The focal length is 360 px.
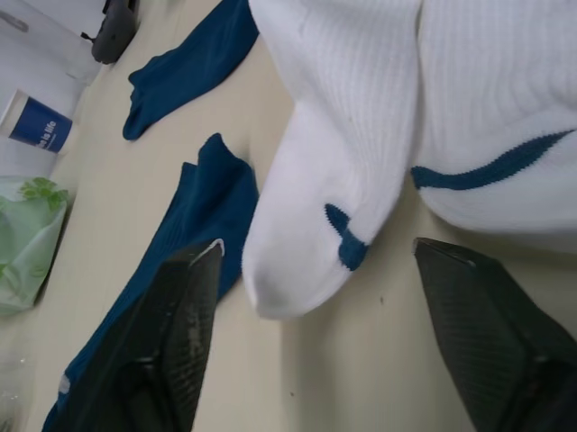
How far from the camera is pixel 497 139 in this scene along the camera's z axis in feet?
0.300

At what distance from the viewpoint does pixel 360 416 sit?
0.101 m

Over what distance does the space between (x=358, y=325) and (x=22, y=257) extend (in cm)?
39.7

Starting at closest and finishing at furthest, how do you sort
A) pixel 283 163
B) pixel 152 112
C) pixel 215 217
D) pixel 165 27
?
pixel 283 163 < pixel 215 217 < pixel 152 112 < pixel 165 27

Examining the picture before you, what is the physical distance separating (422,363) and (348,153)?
6.7 centimetres

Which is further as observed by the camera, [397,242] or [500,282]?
[397,242]

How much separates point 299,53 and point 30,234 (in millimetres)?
388

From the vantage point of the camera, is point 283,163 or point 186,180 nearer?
point 283,163

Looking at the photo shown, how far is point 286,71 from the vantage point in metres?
0.147

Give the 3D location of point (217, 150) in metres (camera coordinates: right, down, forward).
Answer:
(-0.033, -0.031, 0.172)

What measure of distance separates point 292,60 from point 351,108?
0.039m

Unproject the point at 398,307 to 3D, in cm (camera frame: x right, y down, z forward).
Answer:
(3.2, 2.7, 10.3)

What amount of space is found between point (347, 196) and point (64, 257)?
1.218 feet

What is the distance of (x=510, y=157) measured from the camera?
0.276 ft

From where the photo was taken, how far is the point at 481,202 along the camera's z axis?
0.283ft

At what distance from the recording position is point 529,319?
0.061 m

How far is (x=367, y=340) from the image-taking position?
0.107 metres

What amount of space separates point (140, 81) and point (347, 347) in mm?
352

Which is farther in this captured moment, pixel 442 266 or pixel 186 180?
pixel 186 180

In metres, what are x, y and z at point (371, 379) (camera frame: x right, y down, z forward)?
(0.024, 0.047, 0.102)

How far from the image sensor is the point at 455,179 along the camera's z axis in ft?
0.302

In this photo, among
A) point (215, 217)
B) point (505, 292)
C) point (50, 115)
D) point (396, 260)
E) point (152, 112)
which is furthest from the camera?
point (50, 115)

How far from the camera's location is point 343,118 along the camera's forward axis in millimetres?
118
